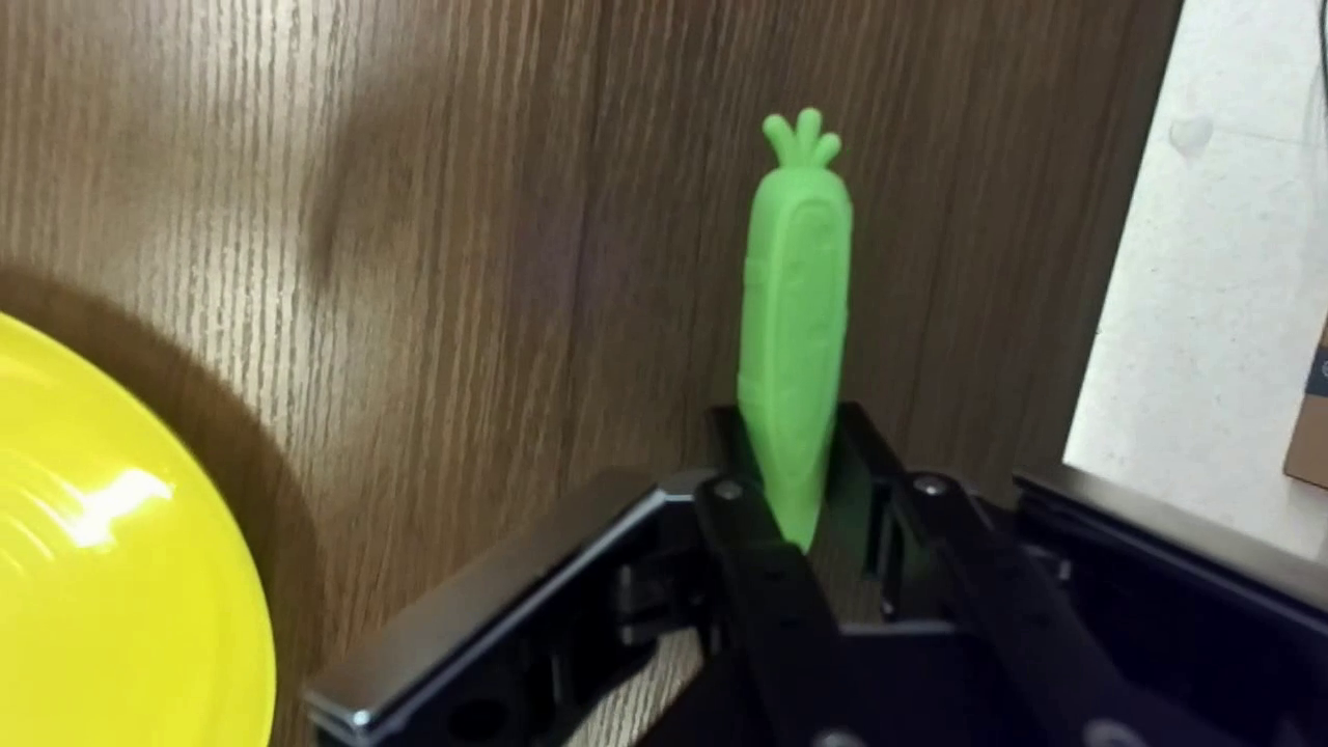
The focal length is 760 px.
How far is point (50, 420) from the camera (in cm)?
18.0
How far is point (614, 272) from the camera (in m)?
0.191
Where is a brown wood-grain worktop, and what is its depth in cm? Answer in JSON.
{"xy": [497, 258], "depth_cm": 18.7}
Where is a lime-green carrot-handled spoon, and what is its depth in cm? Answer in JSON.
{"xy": [797, 301], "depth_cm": 15.2}
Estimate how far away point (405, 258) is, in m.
0.184
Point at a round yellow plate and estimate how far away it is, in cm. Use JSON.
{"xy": [115, 620], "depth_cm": 19.3}
